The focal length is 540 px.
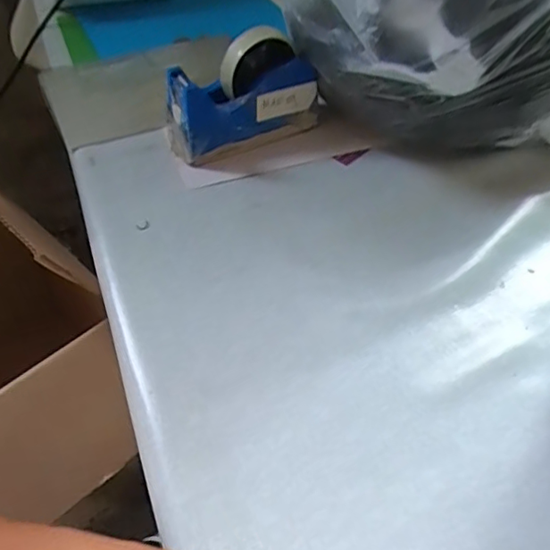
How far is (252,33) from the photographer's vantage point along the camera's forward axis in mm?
535

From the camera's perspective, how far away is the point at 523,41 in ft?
1.517

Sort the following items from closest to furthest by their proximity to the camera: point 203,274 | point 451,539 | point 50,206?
point 451,539, point 203,274, point 50,206

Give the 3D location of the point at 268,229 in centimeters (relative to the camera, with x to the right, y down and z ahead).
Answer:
(-0.6, -4.3, 52.3)

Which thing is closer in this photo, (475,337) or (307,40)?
(475,337)

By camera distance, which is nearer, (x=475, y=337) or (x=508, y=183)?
(x=475, y=337)

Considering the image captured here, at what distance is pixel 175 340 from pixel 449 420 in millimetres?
221

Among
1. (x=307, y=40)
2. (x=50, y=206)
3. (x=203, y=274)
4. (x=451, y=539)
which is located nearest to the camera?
(x=451, y=539)

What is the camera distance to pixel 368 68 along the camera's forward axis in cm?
47.2

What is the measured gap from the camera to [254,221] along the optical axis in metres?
0.528

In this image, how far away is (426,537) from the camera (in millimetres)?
353

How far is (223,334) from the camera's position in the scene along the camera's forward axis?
443 millimetres

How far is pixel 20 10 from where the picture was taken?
0.957 metres

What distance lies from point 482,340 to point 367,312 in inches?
3.80

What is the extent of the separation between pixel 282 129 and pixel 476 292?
0.271 meters

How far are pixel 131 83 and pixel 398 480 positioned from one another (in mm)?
651

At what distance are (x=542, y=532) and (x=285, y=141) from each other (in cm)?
43.2

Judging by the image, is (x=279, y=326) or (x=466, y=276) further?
(x=466, y=276)

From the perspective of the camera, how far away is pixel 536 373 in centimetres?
43.3

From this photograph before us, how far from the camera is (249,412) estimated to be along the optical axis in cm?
40.5

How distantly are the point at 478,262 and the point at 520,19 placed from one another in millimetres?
211

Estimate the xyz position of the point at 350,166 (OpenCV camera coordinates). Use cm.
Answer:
(8.1, -11.7, 58.7)

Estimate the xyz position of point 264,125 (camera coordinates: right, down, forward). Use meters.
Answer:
(-0.011, -0.162, 0.589)
